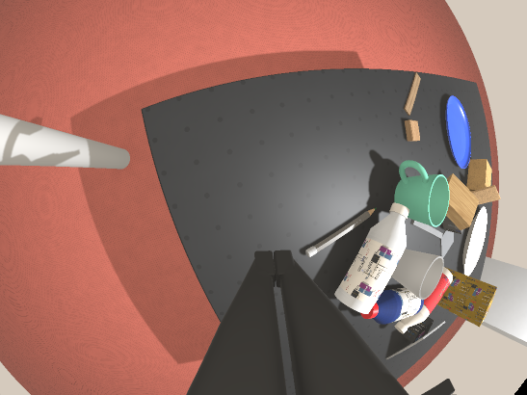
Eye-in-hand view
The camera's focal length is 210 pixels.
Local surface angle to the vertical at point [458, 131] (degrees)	90 deg
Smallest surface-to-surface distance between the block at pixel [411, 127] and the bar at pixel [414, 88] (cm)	1 centimeter
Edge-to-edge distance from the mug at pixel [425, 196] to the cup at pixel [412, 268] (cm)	4 centimeters
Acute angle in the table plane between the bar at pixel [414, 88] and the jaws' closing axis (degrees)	53 deg
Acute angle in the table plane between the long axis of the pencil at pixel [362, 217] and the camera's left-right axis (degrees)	24 deg
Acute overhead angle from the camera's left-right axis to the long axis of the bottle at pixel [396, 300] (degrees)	15 deg
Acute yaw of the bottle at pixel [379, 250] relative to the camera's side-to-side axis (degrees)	60 deg
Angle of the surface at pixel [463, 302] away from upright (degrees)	0 deg
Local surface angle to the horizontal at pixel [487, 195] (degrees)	73 deg
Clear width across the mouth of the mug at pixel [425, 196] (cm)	7 centimeters
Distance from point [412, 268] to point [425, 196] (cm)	11 centimeters
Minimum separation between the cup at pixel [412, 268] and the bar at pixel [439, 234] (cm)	5 centimeters
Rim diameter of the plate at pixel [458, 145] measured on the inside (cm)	19 centimeters
